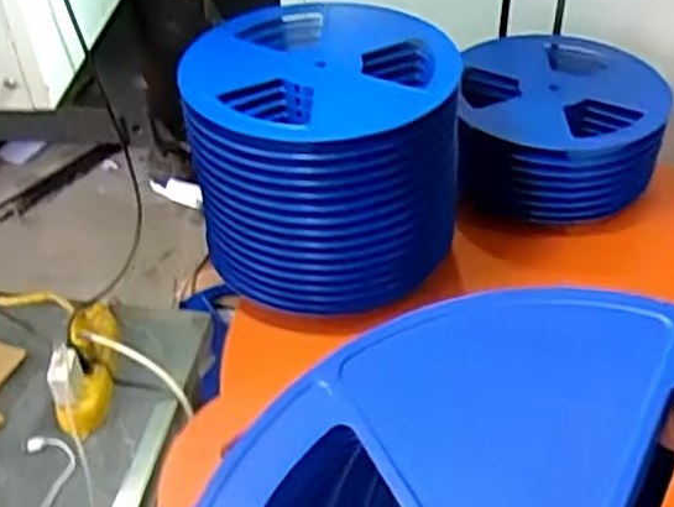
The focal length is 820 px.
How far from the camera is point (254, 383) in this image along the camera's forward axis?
0.975 m

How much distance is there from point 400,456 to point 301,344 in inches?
26.32

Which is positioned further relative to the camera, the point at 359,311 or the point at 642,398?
the point at 359,311

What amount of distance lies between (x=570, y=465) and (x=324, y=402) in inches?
4.40

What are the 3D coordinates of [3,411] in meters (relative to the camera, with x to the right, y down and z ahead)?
(-0.411, 0.194, 1.029)

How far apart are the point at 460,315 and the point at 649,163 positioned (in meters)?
0.844

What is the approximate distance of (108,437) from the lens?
39.06 inches

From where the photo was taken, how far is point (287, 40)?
1.058m

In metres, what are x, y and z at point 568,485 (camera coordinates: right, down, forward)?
(0.093, 0.094, 0.329)

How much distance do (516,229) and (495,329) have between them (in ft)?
2.687

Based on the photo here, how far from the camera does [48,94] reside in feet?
2.906

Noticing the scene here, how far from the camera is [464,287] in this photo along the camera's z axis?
44.29 inches

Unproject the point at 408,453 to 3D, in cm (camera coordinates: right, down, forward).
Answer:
(3.1, 8.6, 35.3)

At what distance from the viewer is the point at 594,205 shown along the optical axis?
1127mm

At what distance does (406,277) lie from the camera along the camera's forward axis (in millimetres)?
1005

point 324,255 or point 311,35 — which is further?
point 311,35

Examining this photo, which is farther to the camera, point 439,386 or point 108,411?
point 108,411

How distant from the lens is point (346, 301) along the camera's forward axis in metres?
1.009

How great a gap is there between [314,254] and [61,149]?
4.951 feet

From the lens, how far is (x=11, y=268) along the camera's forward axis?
2.040 meters

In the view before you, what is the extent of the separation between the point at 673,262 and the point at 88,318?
786mm

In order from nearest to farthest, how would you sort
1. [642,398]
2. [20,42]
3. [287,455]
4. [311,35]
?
1. [642,398]
2. [287,455]
3. [20,42]
4. [311,35]

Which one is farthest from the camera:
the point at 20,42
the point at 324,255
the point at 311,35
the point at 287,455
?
the point at 311,35
